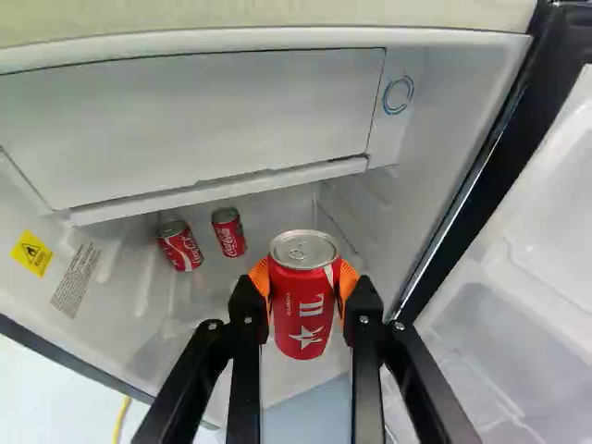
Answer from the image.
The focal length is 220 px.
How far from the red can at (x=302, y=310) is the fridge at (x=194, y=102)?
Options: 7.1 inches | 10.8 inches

7.1 inches

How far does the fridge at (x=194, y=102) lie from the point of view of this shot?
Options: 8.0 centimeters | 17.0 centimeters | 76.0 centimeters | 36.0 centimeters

17.0 centimeters

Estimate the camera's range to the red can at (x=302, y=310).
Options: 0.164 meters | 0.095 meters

0.164 meters

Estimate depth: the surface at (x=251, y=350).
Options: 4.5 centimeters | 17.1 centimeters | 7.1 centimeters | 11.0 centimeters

11.0 centimeters

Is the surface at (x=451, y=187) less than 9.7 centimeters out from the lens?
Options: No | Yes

No

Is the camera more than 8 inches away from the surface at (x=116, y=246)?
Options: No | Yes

Yes

